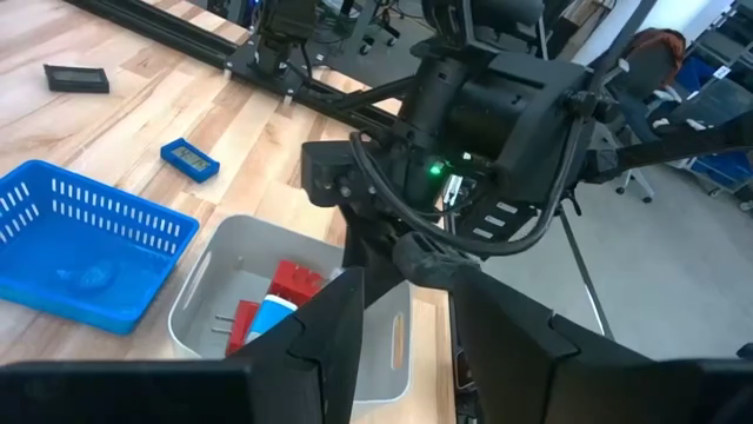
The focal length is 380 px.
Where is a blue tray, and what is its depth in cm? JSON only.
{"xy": [92, 242], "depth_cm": 36.4}
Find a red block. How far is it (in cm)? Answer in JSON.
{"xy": [297, 283], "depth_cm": 36.5}
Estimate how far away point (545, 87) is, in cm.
20.2
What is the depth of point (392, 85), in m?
0.65
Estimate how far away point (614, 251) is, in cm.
273.1
